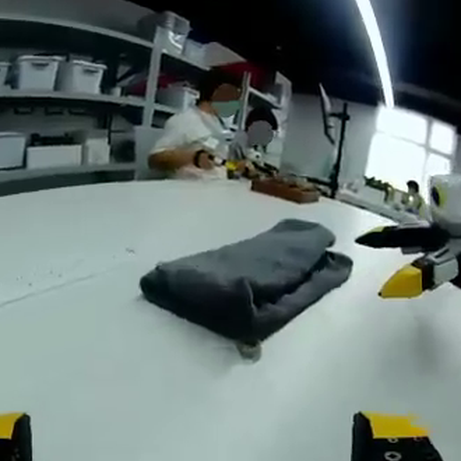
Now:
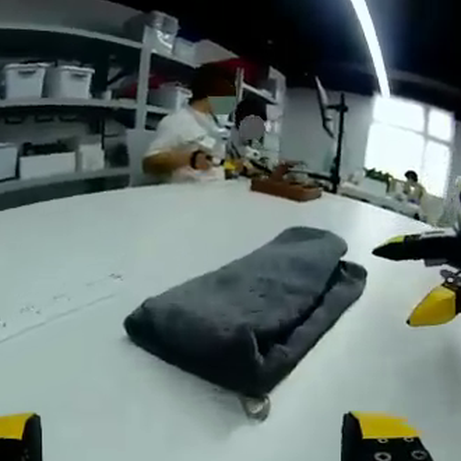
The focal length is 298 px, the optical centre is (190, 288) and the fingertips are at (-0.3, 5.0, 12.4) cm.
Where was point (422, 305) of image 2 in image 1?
[392, 279]
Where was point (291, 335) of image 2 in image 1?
[281, 299]
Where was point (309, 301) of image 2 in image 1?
[298, 275]
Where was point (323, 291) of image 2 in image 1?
[311, 269]
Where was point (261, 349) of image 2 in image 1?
[256, 302]
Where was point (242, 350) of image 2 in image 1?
[240, 301]
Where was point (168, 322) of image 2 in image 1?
[178, 278]
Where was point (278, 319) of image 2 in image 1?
[271, 282]
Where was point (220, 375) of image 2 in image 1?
[221, 325]
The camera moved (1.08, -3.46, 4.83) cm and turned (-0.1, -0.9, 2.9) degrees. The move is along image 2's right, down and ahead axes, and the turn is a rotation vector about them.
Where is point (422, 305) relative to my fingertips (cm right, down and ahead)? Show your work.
Same point in image 1: (392, 279)
Lens distortion: too large to triangulate
Estimated depth: about 19.1 cm
Right of the camera: about 19.3 cm
Down from the camera: about 1.4 cm
Offset = (right, down, depth) - fingertips = (19.3, 1.4, 19.1) - (-0.3, 5.0, 12.4) = (19.6, -3.6, 6.7) cm
Between the fingers? no
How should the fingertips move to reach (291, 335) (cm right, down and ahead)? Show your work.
Same point in image 1: (281, 299)
Lens distortion: too large to triangulate
Estimated depth: about 24.5 cm
Right of the camera: about 8.7 cm
Down from the camera: about 4.1 cm
Offset = (right, down, depth) - fingertips = (8.7, 4.1, 24.5) - (-0.3, 5.0, 12.4) = (9.0, -0.9, 12.1) cm
Between the fingers? no
